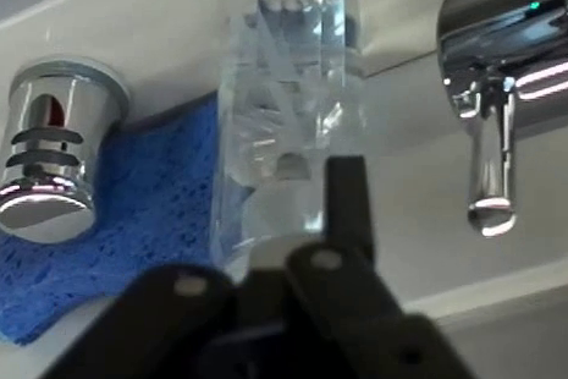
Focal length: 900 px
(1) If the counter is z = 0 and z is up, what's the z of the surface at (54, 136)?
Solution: 33 millimetres
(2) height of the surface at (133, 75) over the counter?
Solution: 0 millimetres
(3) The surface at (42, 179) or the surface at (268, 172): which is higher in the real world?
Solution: the surface at (268, 172)
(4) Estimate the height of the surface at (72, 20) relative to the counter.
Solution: 0 millimetres
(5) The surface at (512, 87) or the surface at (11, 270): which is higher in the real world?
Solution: the surface at (512, 87)
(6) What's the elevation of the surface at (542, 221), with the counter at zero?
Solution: 81 millimetres
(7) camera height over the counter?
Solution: 236 millimetres
